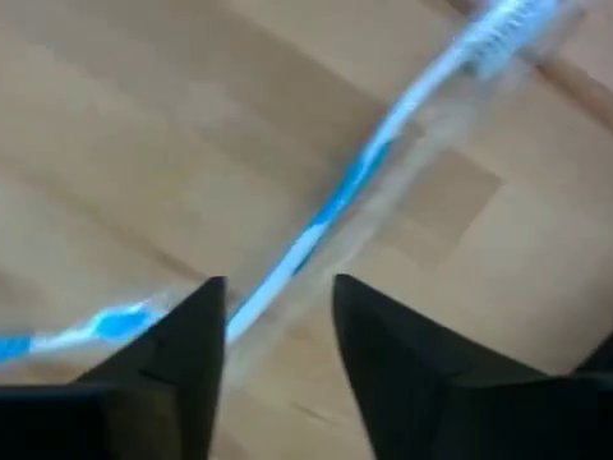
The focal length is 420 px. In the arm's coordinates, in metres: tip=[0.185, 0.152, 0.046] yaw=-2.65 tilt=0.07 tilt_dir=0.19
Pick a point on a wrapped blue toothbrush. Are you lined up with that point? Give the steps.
Wrapped blue toothbrush: at (354, 192)
Going straight down, the gripper lands at: (284, 222)
Gap right in the picture ≈ 0.027 m
Gap up in the picture ≈ 0.012 m
Picture right, in the arm's axes = (cos(yaw), sin(yaw)) = (cos(-2.65), sin(-2.65)) = (-0.882, -0.472)
Picture up, in the arm's axes = (-sin(yaw), cos(yaw)) = (0.472, -0.882)
Move = gap right · picture right + gap up · picture up = 0.027 · (-0.882, -0.472) + 0.012 · (0.472, -0.882) = (-0.018, -0.023) m
Goal = tip + move = (0.185, 0.152) + (-0.018, -0.023) = (0.167, 0.129) m
Length of the move = √((-0.018)² + (-0.023)²) = 0.029 m
Lined up (within 0.02 m)? 0.029 ≥ 0.02, so no
